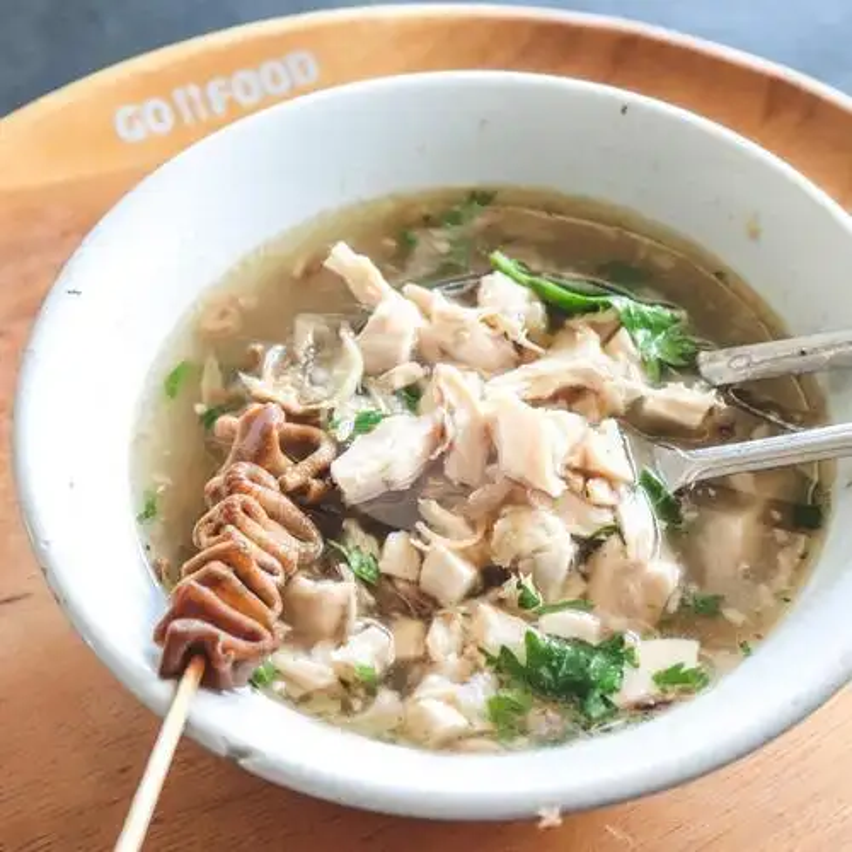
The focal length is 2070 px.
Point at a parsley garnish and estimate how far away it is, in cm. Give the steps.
Location: (631, 312)
Endpoints: (489, 256), (696, 353)
Apparent span = √((696 − 489)² + (353 − 256)²) = 229 px
True span ≈ 4.2 cm
Distance from the camera = focal length × true span ÷ apparent span = 2070 × 4.2 ÷ 229 = 38.0 cm
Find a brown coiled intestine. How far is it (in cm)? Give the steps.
Location: (246, 547)
Endpoints: (205, 680), (280, 408)
Apparent span = √((280 − 205)² + (680 − 408)²) = 282 px
True span ≈ 4.5 cm
Distance from the camera = focal length × true span ÷ apparent span = 2070 × 4.5 ÷ 282 = 33.0 cm
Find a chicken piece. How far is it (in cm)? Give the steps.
Location: (573, 374)
Endpoints: (491, 379), (643, 385)
Apparent span = √((643 − 491)² + (385 − 379)²) = 152 px
True span ≈ 2.7 cm
Distance from the camera = focal length × true span ÷ apparent span = 2070 × 2.7 ÷ 152 = 36.8 cm
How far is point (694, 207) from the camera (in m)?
0.39
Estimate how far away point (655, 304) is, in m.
0.39
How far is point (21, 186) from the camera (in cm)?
41.3
